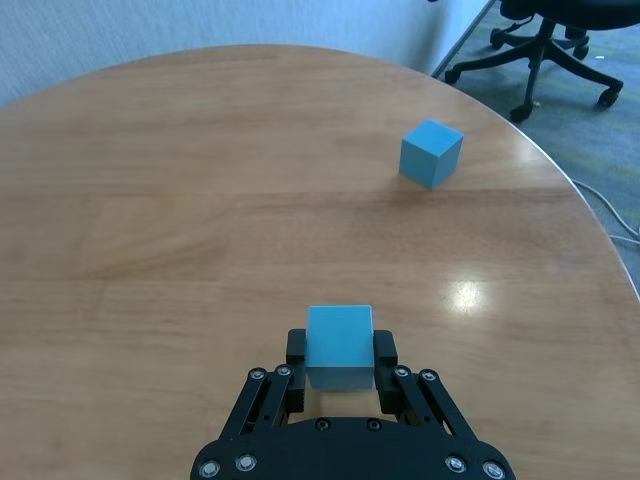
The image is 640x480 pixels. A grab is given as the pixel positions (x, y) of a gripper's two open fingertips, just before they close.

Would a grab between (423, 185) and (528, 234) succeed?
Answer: No

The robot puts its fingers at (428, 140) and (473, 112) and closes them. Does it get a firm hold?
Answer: No

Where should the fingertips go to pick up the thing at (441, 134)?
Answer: [[383, 147], [472, 187]]

